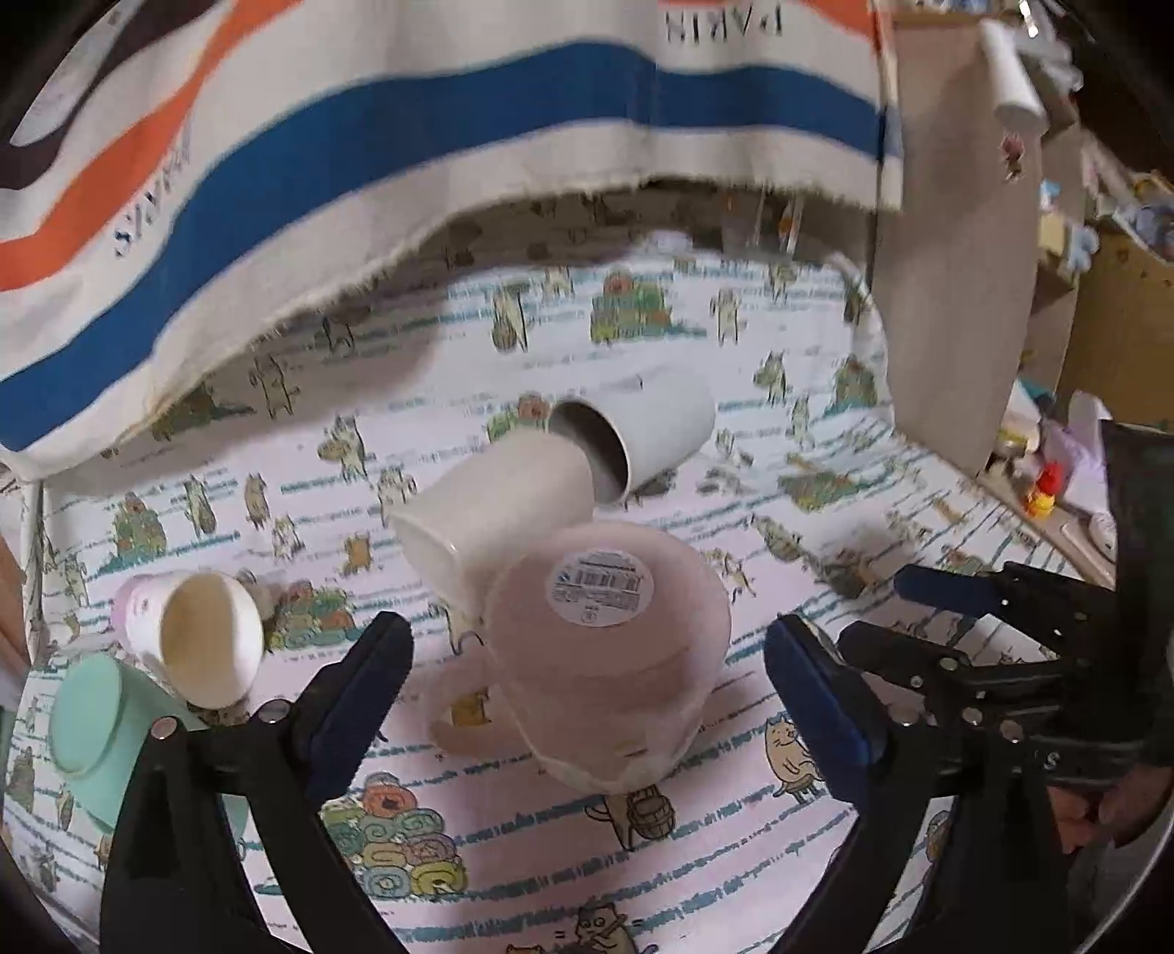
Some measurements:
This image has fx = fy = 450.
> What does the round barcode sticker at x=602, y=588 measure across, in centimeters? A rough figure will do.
Close to 3 cm.
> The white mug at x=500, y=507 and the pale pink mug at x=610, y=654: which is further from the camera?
My answer is the white mug.
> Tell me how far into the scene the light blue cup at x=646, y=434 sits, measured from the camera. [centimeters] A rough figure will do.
It's roughly 29 cm from the lens.
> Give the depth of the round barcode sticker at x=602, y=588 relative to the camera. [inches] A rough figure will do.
Roughly 6 in.
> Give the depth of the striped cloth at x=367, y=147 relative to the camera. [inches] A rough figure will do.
I'd estimate 6 in.
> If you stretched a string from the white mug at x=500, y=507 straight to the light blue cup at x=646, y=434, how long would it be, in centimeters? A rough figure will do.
Roughly 11 cm.
